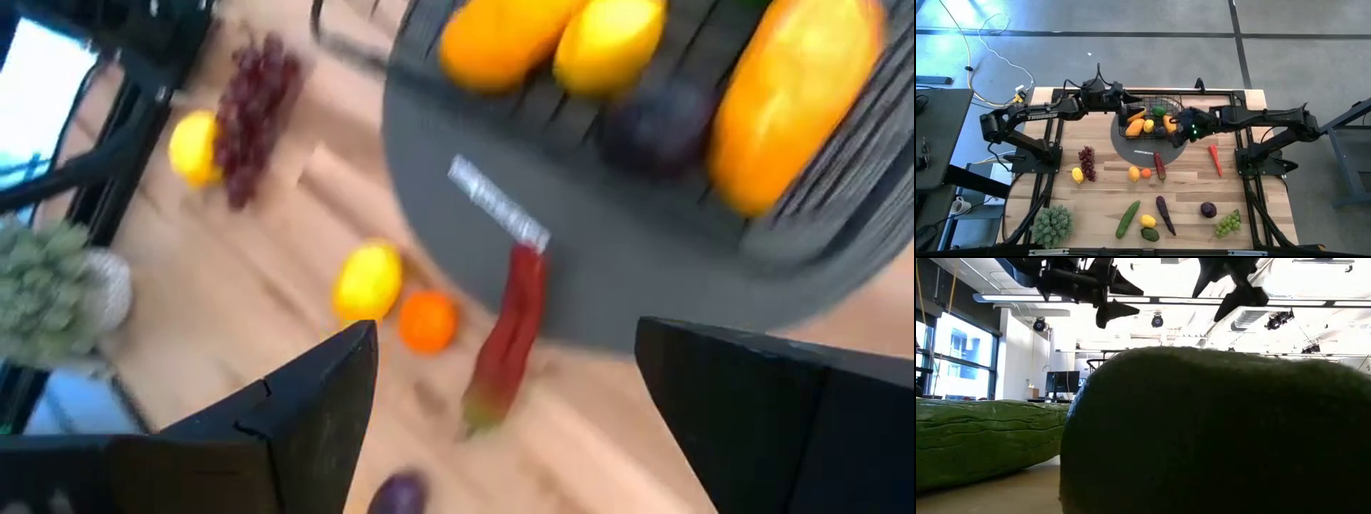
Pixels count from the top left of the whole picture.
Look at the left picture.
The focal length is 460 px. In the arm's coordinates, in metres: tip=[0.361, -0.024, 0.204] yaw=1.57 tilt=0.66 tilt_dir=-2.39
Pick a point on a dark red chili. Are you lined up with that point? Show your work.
Dark red chili: pixel (508, 336)
Spot straight below the gripper: (640, 318)
Offset right in the picture ~ -0.076 m
Offset up in the picture ~ -0.012 m
Picture right, in the arm's axes = (cos(yaw), sin(yaw)) = (cos(1.57), sin(1.57)) = (0.001, 1.000)
Picture up, in the arm's axes = (-sin(yaw), cos(yaw)) = (-1.000, 0.001)
Move = offset right * picture right + offset up * picture up = -0.076 * (0.001, 1.000) + (-0.012) * (-1.000, 0.001) = (0.012, -0.076) m
New position = tip + move = (0.361, -0.024) + (0.012, -0.076) = (0.373, -0.100) m
Length of the move = sqrt(0.012**2 + (-0.076)**2) = 0.077 m
Lined up (within 0.02 m)? 0.077 >= 0.02, so no
